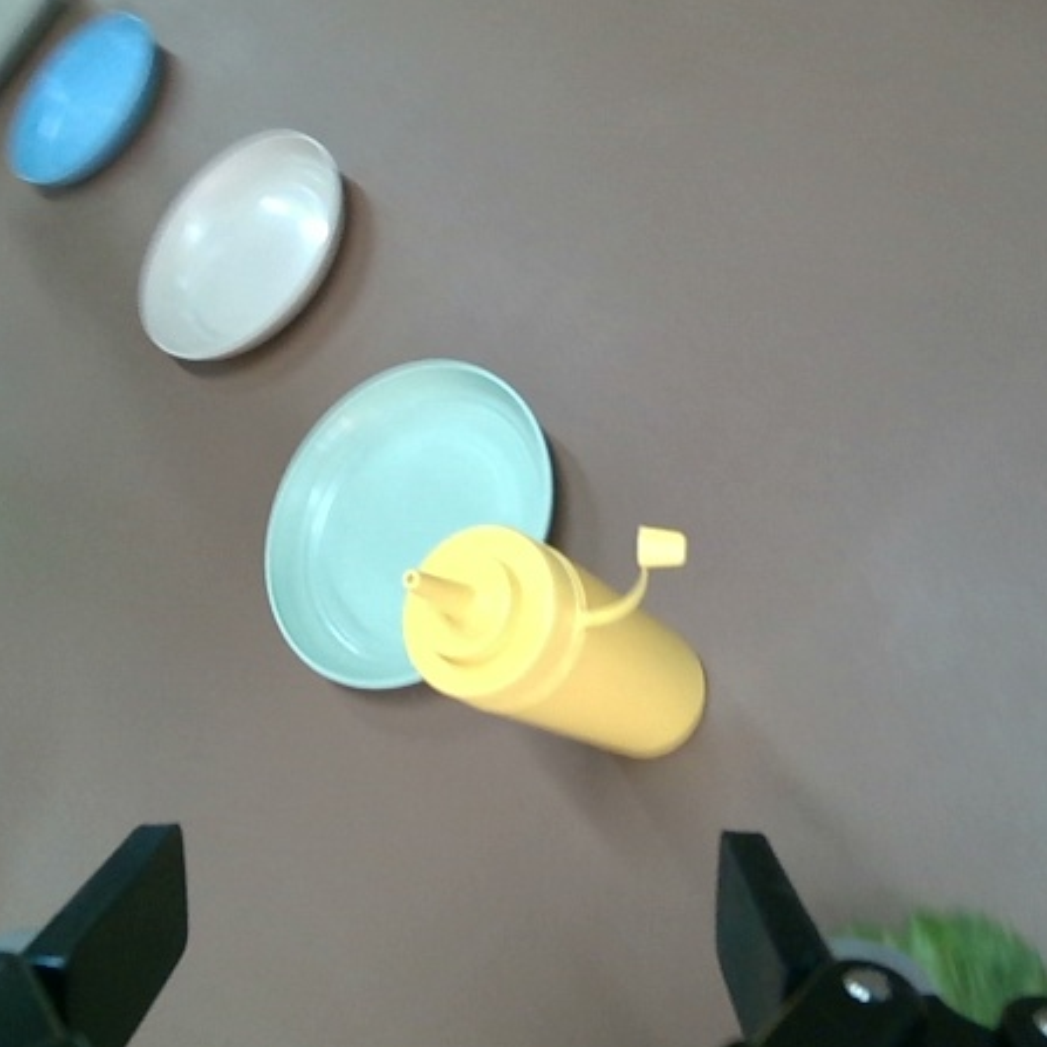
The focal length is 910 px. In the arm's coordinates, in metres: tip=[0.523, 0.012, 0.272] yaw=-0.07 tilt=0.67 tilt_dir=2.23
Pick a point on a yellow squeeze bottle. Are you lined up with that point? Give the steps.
Yellow squeeze bottle: pixel (518, 635)
Where the gripper would land if it went straight down: (793, 857)
Offset right in the image ≈ -0.041 m
Offset up in the image ≈ 0.067 m
Image right, in the arm's axes = (cos(yaw), sin(yaw)) = (cos(-0.07), sin(-0.07)) = (0.998, -0.070)
Image up, in the arm's axes = (-sin(yaw), cos(yaw)) = (0.070, 0.998)
Move = offset right × image right + offset up × image up = -0.041 × (0.998, -0.070) + 0.067 × (0.070, 0.998) = (-0.036, 0.070) m
Target = tip + move = (0.523, 0.012) + (-0.036, 0.070) = (0.487, 0.082) m
Distance to move = √((-0.036)² + 0.070²) = 0.079 m
Lined up (within 0.02 m)? 0.079 ≥ 0.02, so no
